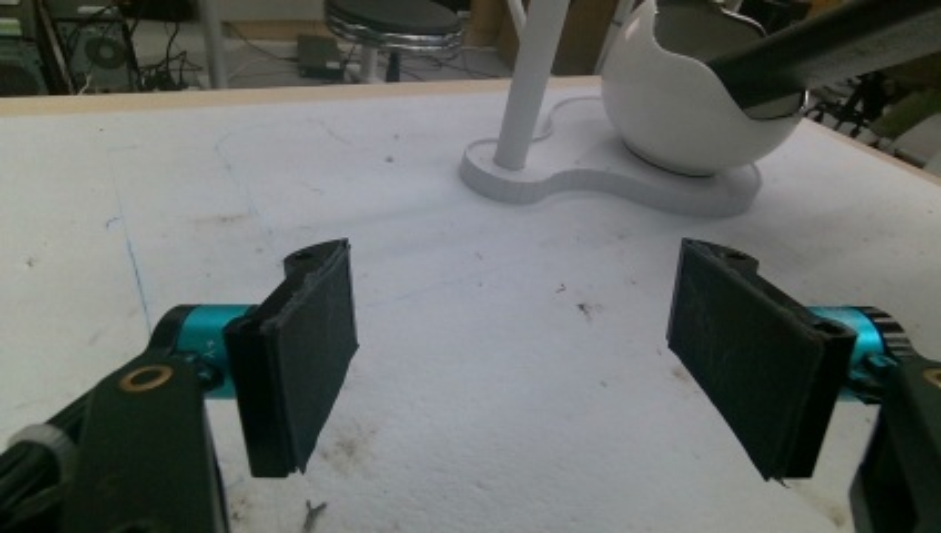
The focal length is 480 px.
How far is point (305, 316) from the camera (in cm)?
7.6
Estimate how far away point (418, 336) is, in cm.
19.9
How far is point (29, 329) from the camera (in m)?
0.168
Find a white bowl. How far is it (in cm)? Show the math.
Pixel: (684, 127)
Opposite edges: (608, 53), (791, 129)
Size in the image = sqrt((791 - 608)^2 + (129 - 53)^2) = 198 px
True size: about 12.5 cm
Depth = focal length * true size / size in the image = 480 * 12.5 / 198 = 30.3 cm
